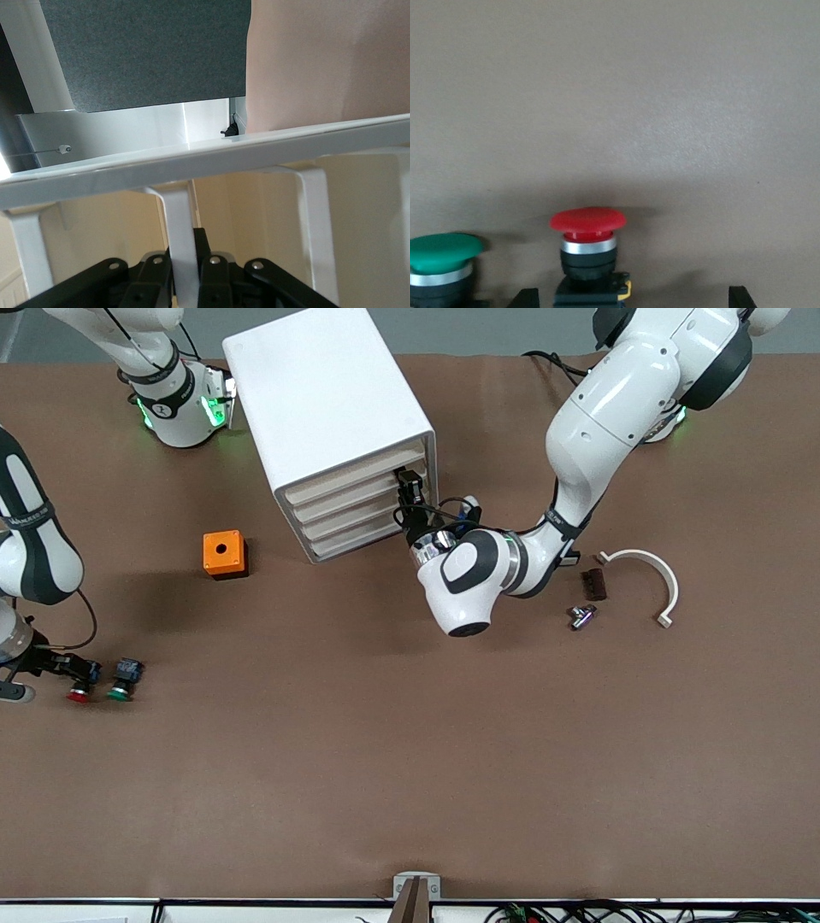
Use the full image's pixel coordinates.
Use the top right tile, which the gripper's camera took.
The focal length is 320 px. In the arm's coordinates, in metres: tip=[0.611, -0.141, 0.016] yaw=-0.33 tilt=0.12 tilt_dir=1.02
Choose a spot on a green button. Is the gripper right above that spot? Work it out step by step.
Green button: at (435, 266)
Going straight down, the gripper lands at: (635, 276)
Gap right in the image ≈ -0.101 m
Gap up in the image ≈ 0.015 m
Image right, in the arm's axes = (cos(yaw), sin(yaw)) = (cos(-0.33), sin(-0.33)) = (0.946, -0.324)
Image up, in the arm's axes = (-sin(yaw), cos(yaw)) = (0.324, 0.946)
Move = gap right × image right + gap up × image up = -0.101 × (0.946, -0.324) + 0.015 × (0.324, 0.946) = (-0.091, 0.047) m
Goal = tip + move = (0.611, -0.141) + (-0.091, 0.047) = (0.520, -0.094) m
Length of the move = √((-0.091)² + 0.047²) = 0.102 m
Lined up (within 0.02 m)? 0.102 ≥ 0.02, so no
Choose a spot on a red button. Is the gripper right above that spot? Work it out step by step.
Red button: at (587, 253)
Going straight down, the gripper lands at: (635, 276)
Gap right in the image ≈ -0.024 m
Gap up in the image ≈ 0.020 m
Image right, in the arm's axes = (cos(yaw), sin(yaw)) = (cos(-0.33), sin(-0.33)) = (0.946, -0.324)
Image up, in the arm's axes = (-sin(yaw), cos(yaw)) = (0.324, 0.946)
Move = gap right × image right + gap up × image up = -0.024 × (0.946, -0.324) + 0.020 × (0.324, 0.946) = (-0.016, 0.027) m
Goal = tip + move = (0.611, -0.141) + (-0.016, 0.027) = (0.595, -0.114) m
Length of the move = √((-0.016)² + 0.027²) = 0.031 m
Lined up (within 0.02 m)? 0.031 ≥ 0.02, so no
